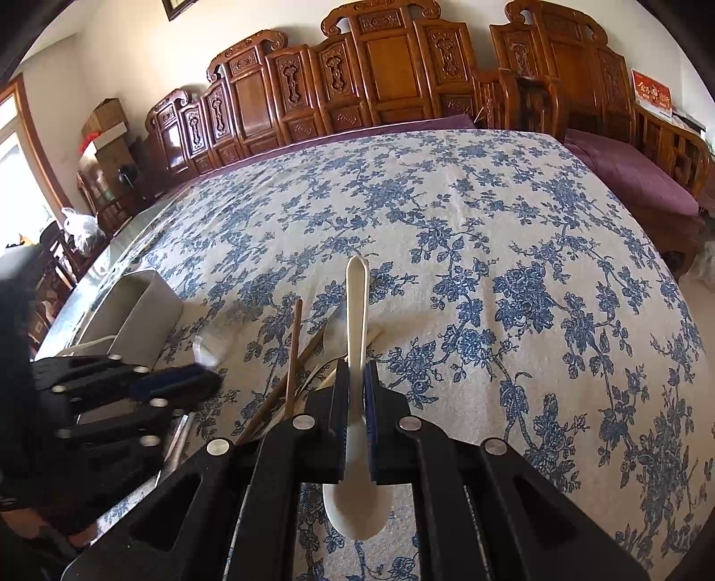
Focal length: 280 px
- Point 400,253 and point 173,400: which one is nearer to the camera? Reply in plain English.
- Of point 400,253 and point 173,400, the one in front from the camera's view is point 173,400.
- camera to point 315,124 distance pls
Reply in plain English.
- Point 315,124 has a depth from the camera of 107.3 cm.
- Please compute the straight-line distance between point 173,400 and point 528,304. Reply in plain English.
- distance from point 173,400 to point 528,304 is roughly 23.7 cm
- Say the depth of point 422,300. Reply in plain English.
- Point 422,300 is at a depth of 19.8 cm.
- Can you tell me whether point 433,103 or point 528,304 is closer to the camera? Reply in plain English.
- Comparing point 433,103 and point 528,304, the smaller distance from the camera belongs to point 528,304.
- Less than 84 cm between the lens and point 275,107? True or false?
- false
